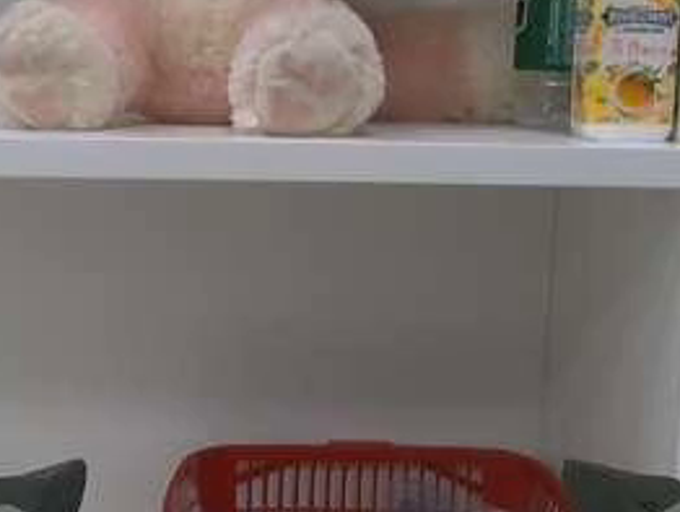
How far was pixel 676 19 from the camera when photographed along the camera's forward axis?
0.486 meters

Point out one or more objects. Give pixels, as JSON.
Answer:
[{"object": "red mesh basket", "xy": [372, 505]}]

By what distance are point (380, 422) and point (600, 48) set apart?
34.2 cm

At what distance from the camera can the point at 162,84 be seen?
0.542 meters

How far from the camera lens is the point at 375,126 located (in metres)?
0.571

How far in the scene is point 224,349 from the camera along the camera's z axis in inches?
28.40

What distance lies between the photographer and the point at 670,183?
0.471 m

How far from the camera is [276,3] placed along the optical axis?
1.651 ft

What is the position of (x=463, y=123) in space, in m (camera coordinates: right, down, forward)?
(0.073, -0.079, 0.620)

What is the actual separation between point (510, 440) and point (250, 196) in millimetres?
255

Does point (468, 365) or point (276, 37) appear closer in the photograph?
point (276, 37)

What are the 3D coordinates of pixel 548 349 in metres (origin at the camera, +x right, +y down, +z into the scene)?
(0.144, 0.065, 0.725)

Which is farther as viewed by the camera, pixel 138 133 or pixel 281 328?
pixel 281 328

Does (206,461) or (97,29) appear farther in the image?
(206,461)

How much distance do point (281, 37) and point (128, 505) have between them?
1.354 feet

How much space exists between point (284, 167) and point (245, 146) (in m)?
0.020

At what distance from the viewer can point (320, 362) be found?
0.727 metres

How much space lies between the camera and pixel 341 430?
737 mm
